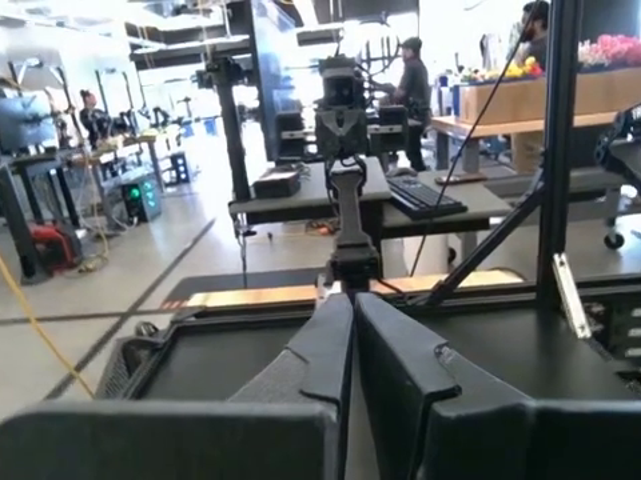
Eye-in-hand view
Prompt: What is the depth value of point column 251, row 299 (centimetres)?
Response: 96.3

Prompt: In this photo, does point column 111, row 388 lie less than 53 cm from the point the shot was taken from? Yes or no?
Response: No.

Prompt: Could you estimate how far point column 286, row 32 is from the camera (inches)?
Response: 54.3

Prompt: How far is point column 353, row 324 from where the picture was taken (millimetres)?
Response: 94

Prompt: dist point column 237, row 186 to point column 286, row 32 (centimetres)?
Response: 53.1

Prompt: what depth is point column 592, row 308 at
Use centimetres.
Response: 83.0

